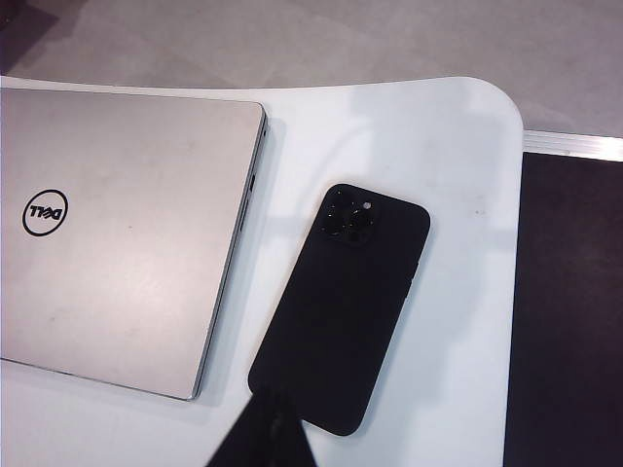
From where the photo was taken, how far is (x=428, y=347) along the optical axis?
0.953ft

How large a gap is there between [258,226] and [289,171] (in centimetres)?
5.1

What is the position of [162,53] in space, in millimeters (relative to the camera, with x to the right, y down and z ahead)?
(-463, -534, 1327)

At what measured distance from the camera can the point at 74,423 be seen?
31.5 centimetres

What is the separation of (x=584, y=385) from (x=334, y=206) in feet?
0.91

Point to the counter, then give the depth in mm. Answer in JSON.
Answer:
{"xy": [428, 137], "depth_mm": 339}

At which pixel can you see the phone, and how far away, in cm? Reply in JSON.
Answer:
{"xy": [339, 307], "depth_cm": 30.0}

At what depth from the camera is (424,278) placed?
12.00 inches

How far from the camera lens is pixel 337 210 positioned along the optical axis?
32.2cm

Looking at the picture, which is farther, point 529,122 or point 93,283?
point 529,122

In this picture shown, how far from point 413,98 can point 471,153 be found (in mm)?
65

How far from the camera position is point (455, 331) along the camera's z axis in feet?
0.95

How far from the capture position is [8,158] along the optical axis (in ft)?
1.25

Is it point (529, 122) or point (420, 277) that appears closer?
point (420, 277)

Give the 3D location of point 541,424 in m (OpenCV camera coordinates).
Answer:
(0.194, 0.167, 0.384)

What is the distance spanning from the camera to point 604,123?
101.3 centimetres

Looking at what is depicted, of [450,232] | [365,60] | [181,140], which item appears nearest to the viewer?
[450,232]

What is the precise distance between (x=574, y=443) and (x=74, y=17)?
1724mm

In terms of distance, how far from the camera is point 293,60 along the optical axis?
4.036 ft
